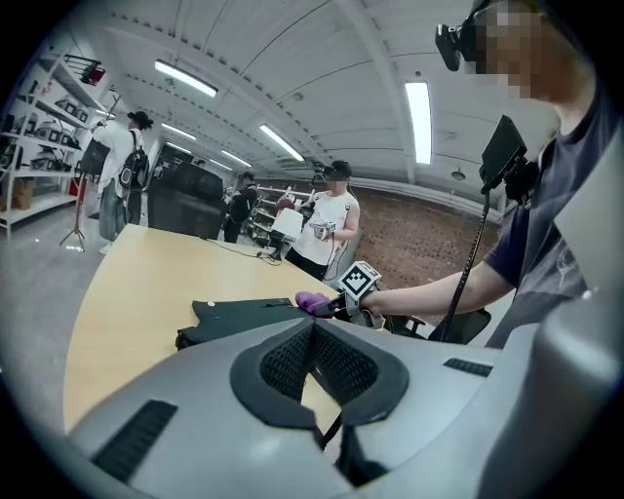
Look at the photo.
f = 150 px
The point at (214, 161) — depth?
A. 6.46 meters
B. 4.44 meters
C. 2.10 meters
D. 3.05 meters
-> B. 4.44 meters
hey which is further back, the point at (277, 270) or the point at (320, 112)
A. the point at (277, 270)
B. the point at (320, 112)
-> B. the point at (320, 112)
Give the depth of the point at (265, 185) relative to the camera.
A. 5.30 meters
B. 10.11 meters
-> A. 5.30 meters
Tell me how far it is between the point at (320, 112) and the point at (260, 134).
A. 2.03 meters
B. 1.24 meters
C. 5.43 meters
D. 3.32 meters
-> A. 2.03 meters
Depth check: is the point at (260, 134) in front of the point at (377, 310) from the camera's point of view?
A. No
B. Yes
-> A. No
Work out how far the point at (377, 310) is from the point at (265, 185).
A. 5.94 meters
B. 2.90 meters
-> A. 5.94 meters
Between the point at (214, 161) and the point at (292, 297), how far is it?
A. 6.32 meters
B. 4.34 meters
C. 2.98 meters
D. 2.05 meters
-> A. 6.32 meters
